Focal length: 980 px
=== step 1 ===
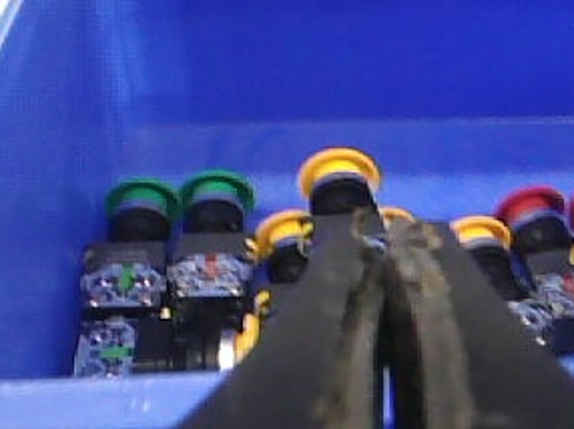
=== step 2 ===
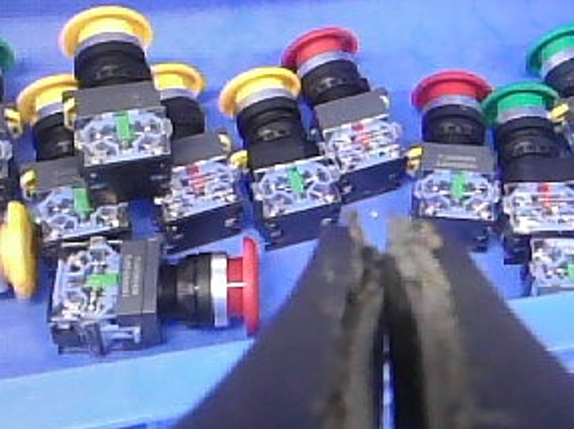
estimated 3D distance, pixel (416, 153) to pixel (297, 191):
5.7 centimetres
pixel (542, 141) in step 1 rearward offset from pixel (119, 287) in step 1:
10.8 centimetres
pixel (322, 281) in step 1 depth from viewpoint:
10.8 centimetres
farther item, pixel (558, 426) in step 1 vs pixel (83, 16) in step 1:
Pixel (83, 16) in step 1
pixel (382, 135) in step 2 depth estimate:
43.3 centimetres
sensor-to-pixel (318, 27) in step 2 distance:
49.9 centimetres
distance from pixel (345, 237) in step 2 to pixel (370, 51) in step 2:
39.1 centimetres
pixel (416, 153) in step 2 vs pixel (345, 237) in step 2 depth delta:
32.0 centimetres
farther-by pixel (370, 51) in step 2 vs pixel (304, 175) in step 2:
7.1 centimetres
